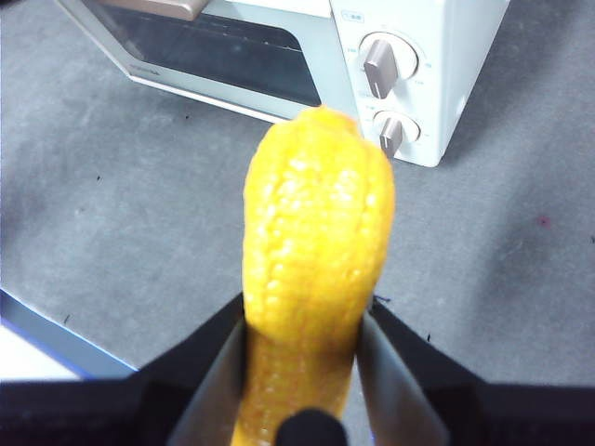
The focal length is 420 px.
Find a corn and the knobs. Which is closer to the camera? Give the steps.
Corn: at (314, 250), depth ≈ 9.6 cm
Knobs: at (381, 66), depth ≈ 24.0 cm
Compare the depths: 9.6 < 24.0
Closer: corn
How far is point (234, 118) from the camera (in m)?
0.467
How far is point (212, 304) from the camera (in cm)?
39.3
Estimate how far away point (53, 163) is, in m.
0.512
